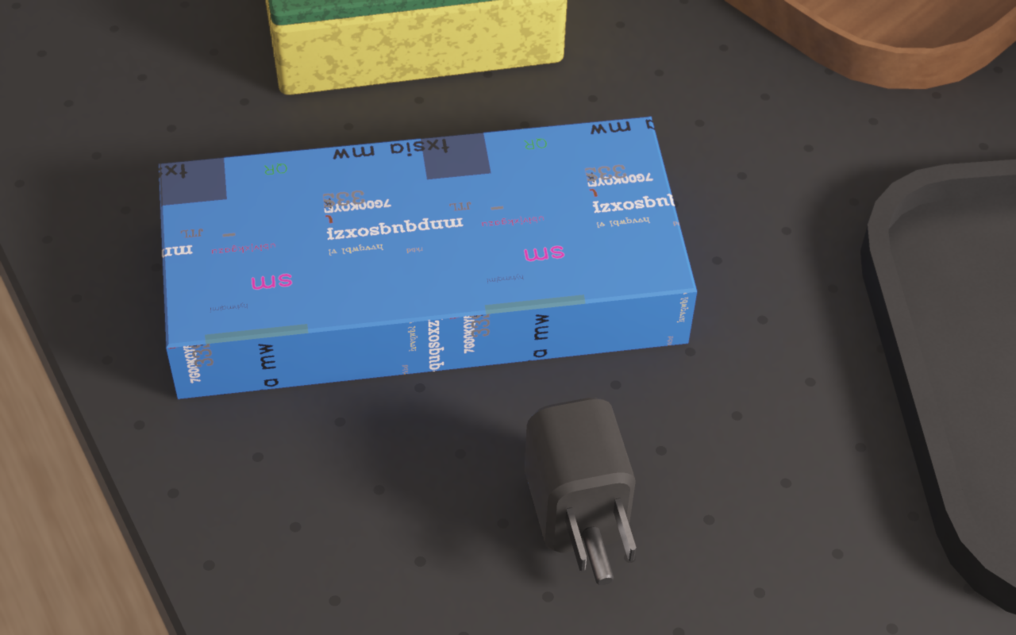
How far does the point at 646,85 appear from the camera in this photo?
1.898 feet

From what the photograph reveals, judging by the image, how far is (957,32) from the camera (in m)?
0.591

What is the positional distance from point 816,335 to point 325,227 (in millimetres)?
144

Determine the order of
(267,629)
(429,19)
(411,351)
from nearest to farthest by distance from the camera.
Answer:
(267,629) → (411,351) → (429,19)

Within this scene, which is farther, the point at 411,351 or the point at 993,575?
the point at 411,351

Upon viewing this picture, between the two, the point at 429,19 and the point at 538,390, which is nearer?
the point at 538,390

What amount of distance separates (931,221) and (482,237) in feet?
0.459

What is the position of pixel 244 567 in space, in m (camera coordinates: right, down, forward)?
(-0.069, 0.065, 0.472)

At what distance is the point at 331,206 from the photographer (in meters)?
0.512

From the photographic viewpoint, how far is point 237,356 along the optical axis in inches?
19.31

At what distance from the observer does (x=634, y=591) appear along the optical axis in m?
0.470

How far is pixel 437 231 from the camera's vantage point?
50.7cm

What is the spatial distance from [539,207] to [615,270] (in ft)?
0.100

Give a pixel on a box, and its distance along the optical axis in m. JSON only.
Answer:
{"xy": [420, 256], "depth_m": 0.502}

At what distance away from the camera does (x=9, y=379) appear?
4.261 ft

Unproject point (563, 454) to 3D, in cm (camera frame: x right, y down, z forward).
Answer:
(1.4, 3.4, 45.4)

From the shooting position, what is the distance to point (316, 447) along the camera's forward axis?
49.5cm

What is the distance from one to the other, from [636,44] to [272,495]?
0.202 metres
